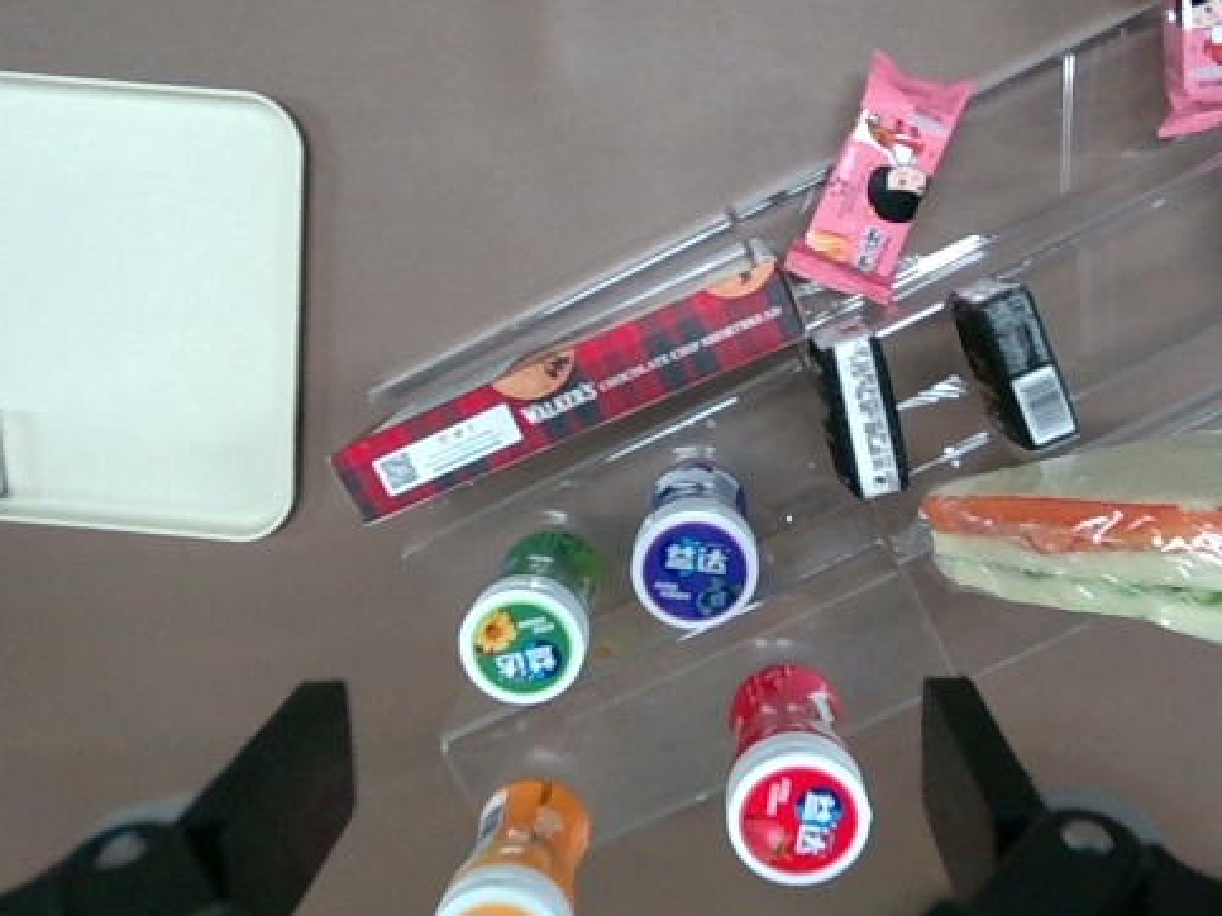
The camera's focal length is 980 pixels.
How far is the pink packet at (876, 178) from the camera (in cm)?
50.1
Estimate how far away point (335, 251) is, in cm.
57.2
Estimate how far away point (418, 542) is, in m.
0.586
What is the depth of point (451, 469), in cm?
47.5
